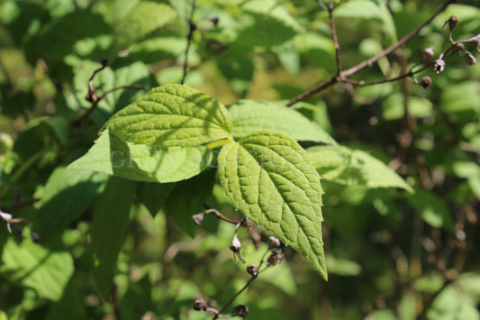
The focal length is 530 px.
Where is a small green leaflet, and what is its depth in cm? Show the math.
Location: (277, 191)
Opposite edges: (240, 141), (326, 278)
Span in pixels = sqrt((326 - 240)^2 + (278 - 141)^2) = 162 px
Real span ≈ 5.9 cm
Distance from the camera = focal length * real span / span in pixels = 530 * 5.9 / 162 = 19.3 cm
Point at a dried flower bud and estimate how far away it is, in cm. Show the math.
Location: (236, 248)
Opposite edges: (235, 233), (243, 262)
Span in pixels = sqrt((243 - 235)^2 + (262 - 233)^2) = 30 px
Real span ≈ 1.2 cm
Distance from the camera = focal length * real span / span in pixels = 530 * 1.2 / 30 = 21.2 cm
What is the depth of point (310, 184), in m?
0.19
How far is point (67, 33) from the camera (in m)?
0.30
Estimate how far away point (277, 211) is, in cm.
18.9
